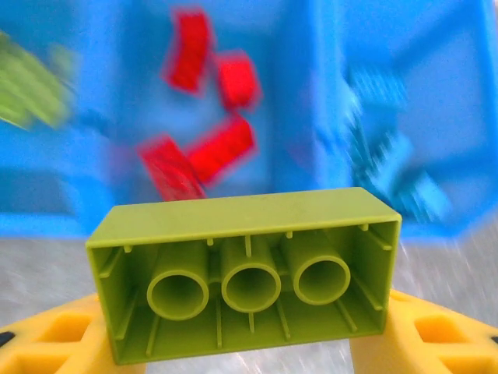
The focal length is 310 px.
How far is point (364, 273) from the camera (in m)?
0.077
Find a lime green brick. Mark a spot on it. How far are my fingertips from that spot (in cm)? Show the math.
Where the fingertips would meet: at (249, 301), depth ≈ 9.4 cm
Lime green brick: at (229, 274), depth ≈ 6.5 cm
Ahead = object depth - fingertip depth = 6.5 - 9.4 = -2.9 cm
Right of the fingertips ≈ -0.5 cm
Down from the fingertips ≈ -1.6 cm
Total distance = sqrt(ahead^2 + right^2 + down^2) = sqrt((-2.9)^2 + (-0.5)^2 + (-1.6)^2) = 3.3 cm
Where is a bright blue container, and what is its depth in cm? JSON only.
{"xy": [457, 73], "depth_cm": 27.6}
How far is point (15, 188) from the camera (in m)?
0.260
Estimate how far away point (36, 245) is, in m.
0.259
